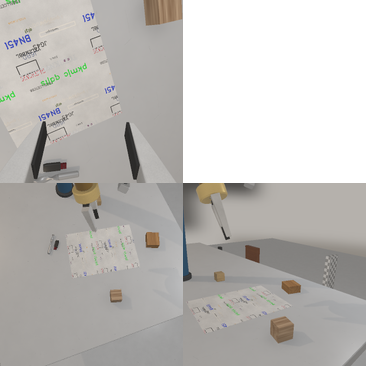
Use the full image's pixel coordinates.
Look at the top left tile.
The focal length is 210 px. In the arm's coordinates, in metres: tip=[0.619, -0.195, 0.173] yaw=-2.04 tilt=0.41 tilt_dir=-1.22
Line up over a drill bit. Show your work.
Drill bit: at (57, 177)
Going straight down, the gripper lands at: (49, 78)
Error right in the picture ≈ 0.006 m
Error up in the picture ≈ -0.196 m
Picture right, in the arm's axes = (cos(yaw), sin(yaw)) = (cos(-2.04), sin(-2.04)) = (-0.452, -0.892)
Picture up, in the arm's axes = (-sin(yaw), cos(yaw)) = (0.892, -0.452)
Move = error right · picture right + error up · picture up = 0.006 · (-0.452, -0.892) + (-0.196) · (0.892, -0.452) = (-0.178, 0.083) m
Goal = tip + move = (0.619, -0.195) + (-0.178, 0.083) = (0.441, -0.112) m
Length of the move = √((-0.178)² + 0.083²) = 0.196 m
Already lined up (within 0.02 m)? 0.196 ≥ 0.02, so no
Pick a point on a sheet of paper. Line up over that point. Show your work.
Sheet of paper: at (34, 55)
Going straight down, the gripper lands at: (49, 78)
Error right in the picture ≈ -0.022 m
Error up in the picture ≈ 0.037 m
Picture right, in the arm's axes = (cos(yaw), sin(yaw)) = (cos(-2.04), sin(-2.04)) = (-0.452, -0.892)
Picture up, in the arm's axes = (-sin(yaw), cos(yaw)) = (0.892, -0.452)
Move = error right · picture right + error up · picture up = -0.022 · (-0.452, -0.892) + 0.037 · (0.892, -0.452) = (0.043, 0.003) m
Goal = tip + move = (0.619, -0.195) + (0.043, 0.003) = (0.662, -0.192) m
Length of the move = √(0.043² + 0.003²) = 0.043 m
Already lined up (within 0.02 m)? 0.043 ≥ 0.02, so no
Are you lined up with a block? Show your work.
Block: at (163, 8)
Going straight down, the gripper lands at: (49, 78)
Error right in the picture ≈ 0.181 m
Error up in the picture ≈ 0.112 m
Picture right, in the arm's axes = (cos(yaw), sin(yaw)) = (cos(-2.04), sin(-2.04)) = (-0.452, -0.892)
Picture up, in the arm's axes = (-sin(yaw), cos(yaw)) = (0.892, -0.452)
Move = error right · picture right + error up · picture up = 0.181 · (-0.452, -0.892) + 0.112 · (0.892, -0.452) = (0.018, -0.212) m
Goal = tip + move = (0.619, -0.195) + (0.018, -0.212) = (0.637, -0.407) m
Length of the move = √(0.018² + (-0.212)²) = 0.213 m
Lined up (within 0.02 m)? 0.213 ≥ 0.02, so no
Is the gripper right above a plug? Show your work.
Plug: at (54, 167)
Going straight down, the gripper lands at: (49, 78)
Error right in the picture ≈ 0.001 m
Error up in the picture ≈ -0.171 m
Picture right, in the arm's axes = (cos(yaw), sin(yaw)) = (cos(-2.04), sin(-2.04)) = (-0.452, -0.892)
Picture up, in the arm's axes = (-sin(yaw), cos(yaw)) = (0.892, -0.452)
Move = error right · picture right + error up · picture up = 0.001 · (-0.452, -0.892) + (-0.171) · (0.892, -0.452) = (-0.153, 0.076) m
Goal = tip + move = (0.619, -0.195) + (-0.153, 0.076) = (0.466, -0.119) m
Length of the move = √((-0.153)² + 0.076²) = 0.171 m
Lined up (within 0.02 m)? 0.171 ≥ 0.02, so no
